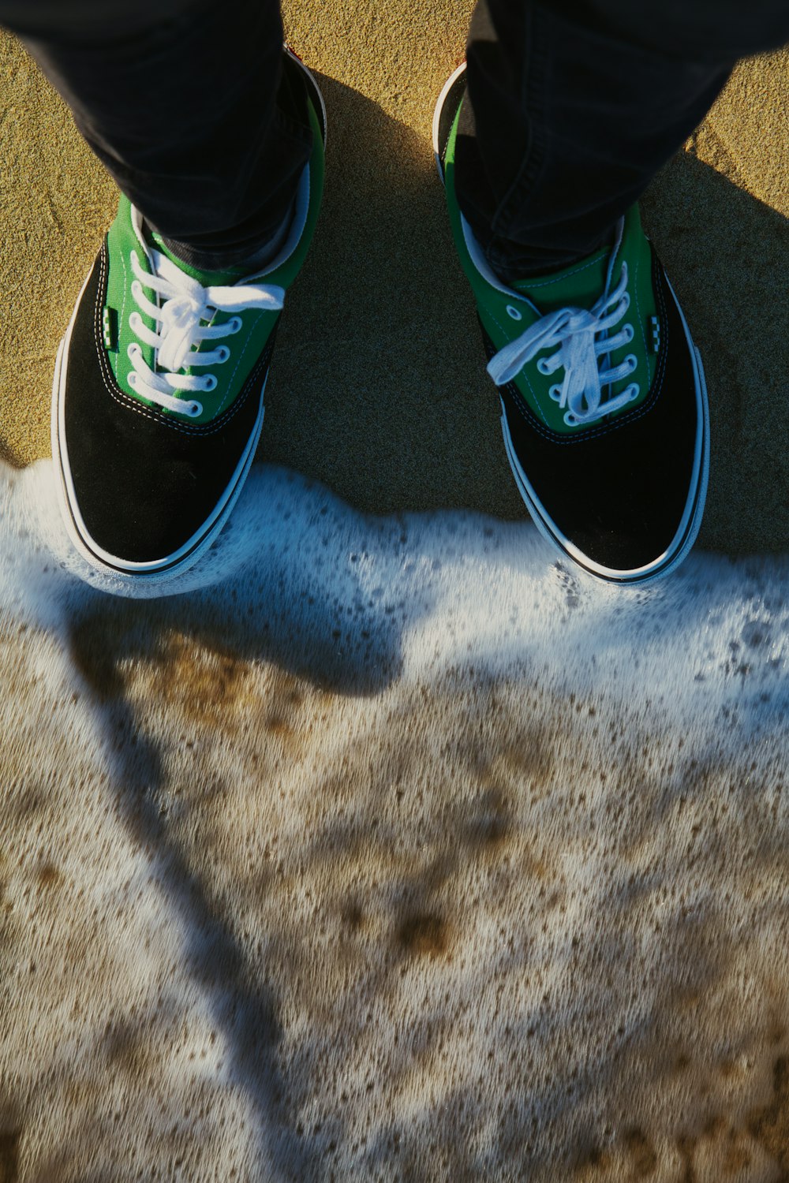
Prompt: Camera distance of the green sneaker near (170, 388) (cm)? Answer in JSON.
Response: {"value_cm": 51.1}

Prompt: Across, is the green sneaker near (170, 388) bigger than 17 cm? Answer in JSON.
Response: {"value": false}

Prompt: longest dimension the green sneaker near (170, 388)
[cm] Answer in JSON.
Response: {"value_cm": 27.5}

